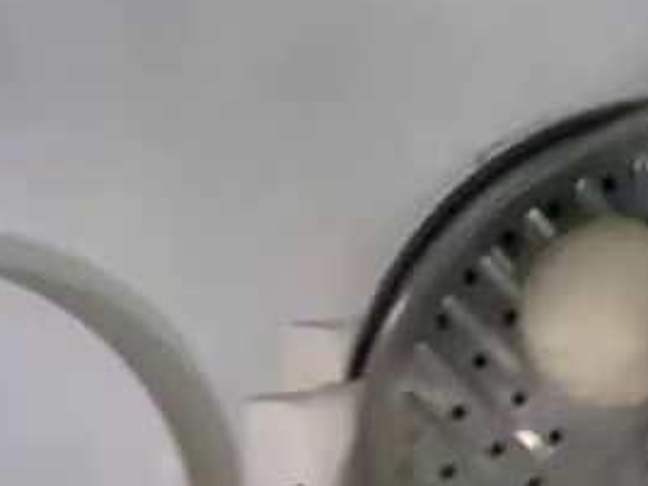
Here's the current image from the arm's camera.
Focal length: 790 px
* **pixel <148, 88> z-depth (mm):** 471
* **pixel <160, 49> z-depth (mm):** 469
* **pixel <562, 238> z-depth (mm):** 323
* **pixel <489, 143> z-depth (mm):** 470
